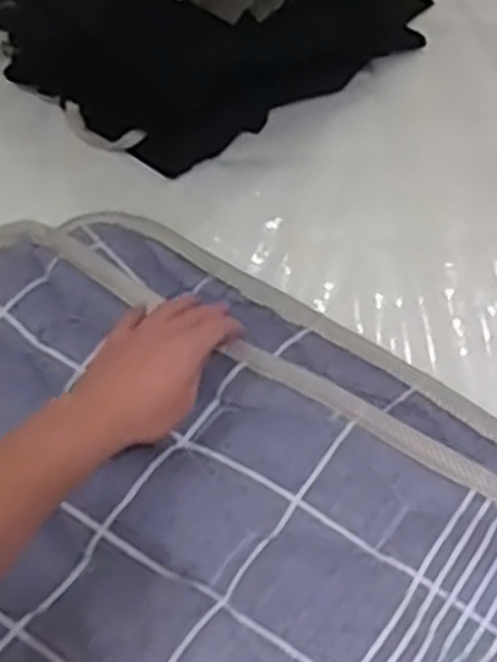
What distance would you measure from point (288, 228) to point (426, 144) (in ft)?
0.531

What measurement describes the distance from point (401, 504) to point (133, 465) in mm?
182

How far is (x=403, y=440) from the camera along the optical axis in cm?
60.4

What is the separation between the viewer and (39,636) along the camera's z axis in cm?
53.0

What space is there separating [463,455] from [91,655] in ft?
0.920

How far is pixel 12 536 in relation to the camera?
43.6 cm

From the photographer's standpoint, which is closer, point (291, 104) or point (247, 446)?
point (247, 446)

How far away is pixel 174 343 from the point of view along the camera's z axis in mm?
577

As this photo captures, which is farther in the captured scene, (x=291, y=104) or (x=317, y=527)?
(x=291, y=104)

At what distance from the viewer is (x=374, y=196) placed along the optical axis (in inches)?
30.46

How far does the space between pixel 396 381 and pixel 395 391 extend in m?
0.012

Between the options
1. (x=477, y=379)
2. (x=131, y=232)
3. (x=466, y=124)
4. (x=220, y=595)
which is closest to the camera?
(x=220, y=595)

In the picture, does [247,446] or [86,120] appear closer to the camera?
[247,446]

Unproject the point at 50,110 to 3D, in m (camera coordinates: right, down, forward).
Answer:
(-0.191, -0.214, 0.859)

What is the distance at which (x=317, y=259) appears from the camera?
74.1 centimetres

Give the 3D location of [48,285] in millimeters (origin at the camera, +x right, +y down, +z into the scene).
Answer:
(-157, -36, 693)

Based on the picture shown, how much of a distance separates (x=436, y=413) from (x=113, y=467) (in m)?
0.236

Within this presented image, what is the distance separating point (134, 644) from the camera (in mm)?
526

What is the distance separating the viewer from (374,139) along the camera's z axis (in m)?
0.820

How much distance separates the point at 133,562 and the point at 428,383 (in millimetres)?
259

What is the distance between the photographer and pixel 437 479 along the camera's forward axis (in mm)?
583

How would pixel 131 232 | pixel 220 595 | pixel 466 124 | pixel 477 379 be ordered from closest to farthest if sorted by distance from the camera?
pixel 220 595 < pixel 477 379 < pixel 131 232 < pixel 466 124

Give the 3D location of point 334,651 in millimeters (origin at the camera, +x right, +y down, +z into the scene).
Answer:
(52, 194, 519)
